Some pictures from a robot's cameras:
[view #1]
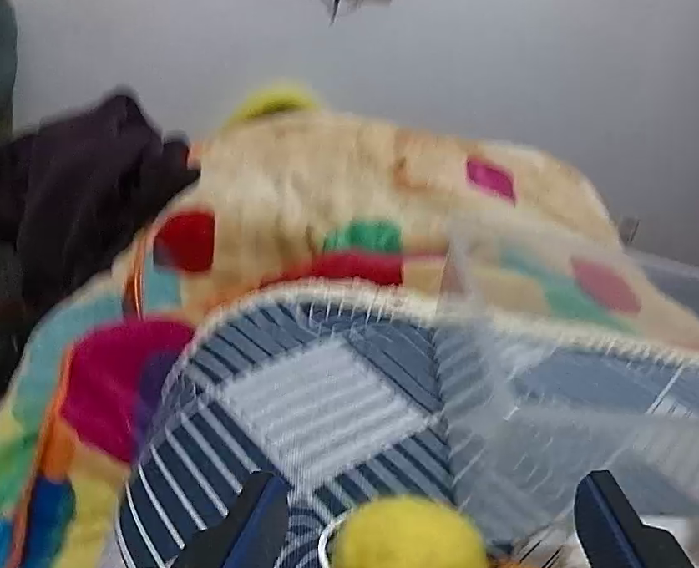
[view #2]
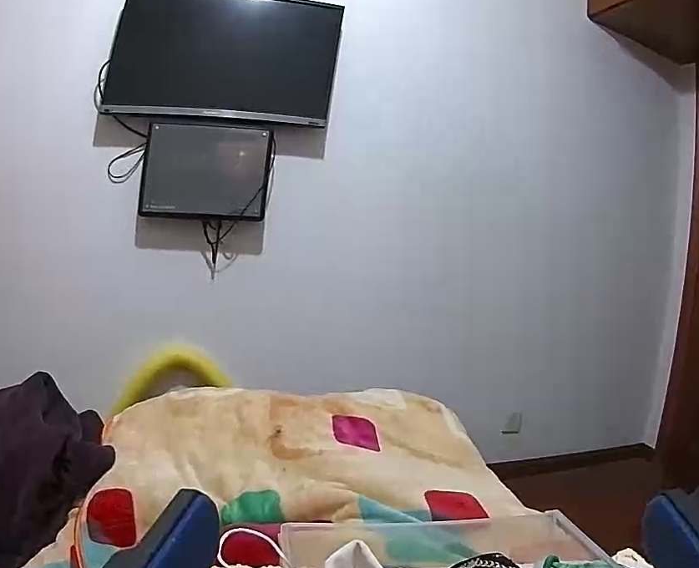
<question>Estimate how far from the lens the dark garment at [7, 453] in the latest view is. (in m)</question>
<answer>That's 0.637 m.</answer>
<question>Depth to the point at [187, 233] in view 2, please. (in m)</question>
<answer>That's 1.572 m.</answer>
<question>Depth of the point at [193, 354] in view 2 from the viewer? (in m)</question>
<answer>Roughly 1.596 m from the viewpoint.</answer>
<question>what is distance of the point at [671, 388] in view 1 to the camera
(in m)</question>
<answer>That's 0.278 m.</answer>
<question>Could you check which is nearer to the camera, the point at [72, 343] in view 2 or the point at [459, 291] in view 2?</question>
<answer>The point at [72, 343] in view 2 is in front.</answer>
